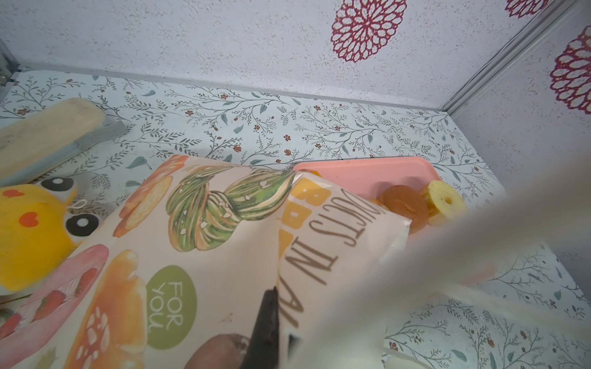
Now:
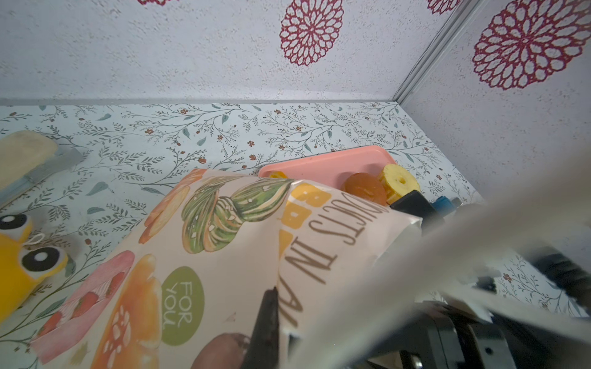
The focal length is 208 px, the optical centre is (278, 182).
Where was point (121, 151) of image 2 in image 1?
[162, 128]
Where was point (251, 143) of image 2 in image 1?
[287, 137]
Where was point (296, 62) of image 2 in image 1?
[344, 57]
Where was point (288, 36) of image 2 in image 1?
[341, 29]
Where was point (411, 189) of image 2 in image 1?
[458, 211]
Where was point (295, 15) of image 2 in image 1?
[352, 5]
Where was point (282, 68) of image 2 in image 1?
[328, 62]
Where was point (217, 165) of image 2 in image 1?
[251, 155]
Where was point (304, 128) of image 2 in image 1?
[343, 129]
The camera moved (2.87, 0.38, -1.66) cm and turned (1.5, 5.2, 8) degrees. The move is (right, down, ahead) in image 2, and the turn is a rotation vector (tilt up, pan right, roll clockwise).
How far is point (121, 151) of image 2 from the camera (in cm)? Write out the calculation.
In image 1: (162, 128)
Lens distortion: small
Without the rotation = (162, 128) rotated by (-1.5, -5.2, -8) degrees = (130, 150)
Disparity in x = 130 - 121 = 9 px, too small to triangulate
Depth by eye ≈ 39.6 cm
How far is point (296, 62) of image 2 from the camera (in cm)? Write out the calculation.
In image 1: (344, 57)
Lens distortion: small, but non-square pixels can throw off triangulation
Depth by eye ≈ 57.3 cm
